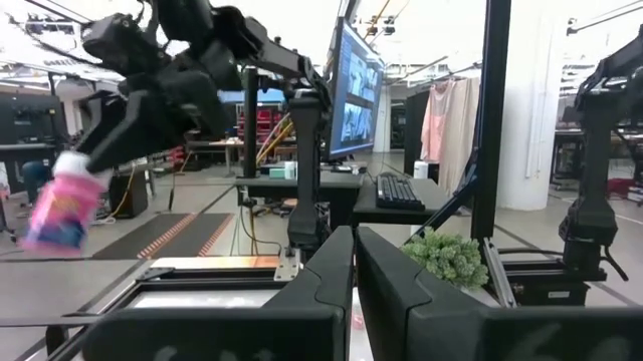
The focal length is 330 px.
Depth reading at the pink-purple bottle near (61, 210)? ~254 millimeters
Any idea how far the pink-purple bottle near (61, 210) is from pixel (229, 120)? ~151 millimeters
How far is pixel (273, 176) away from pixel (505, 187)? ~3444 millimeters
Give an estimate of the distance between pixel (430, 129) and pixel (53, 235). ~4134 millimeters
